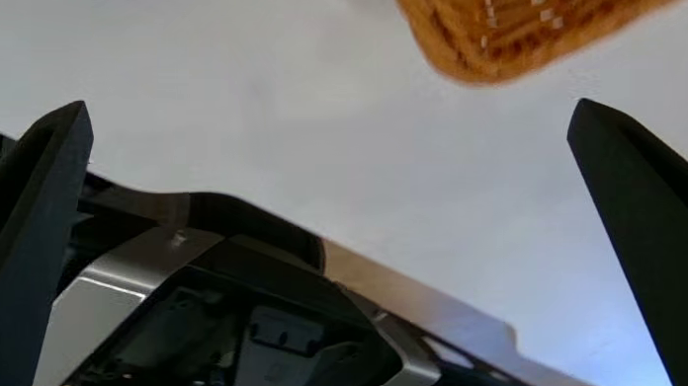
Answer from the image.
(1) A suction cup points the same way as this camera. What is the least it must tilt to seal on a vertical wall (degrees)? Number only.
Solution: 42
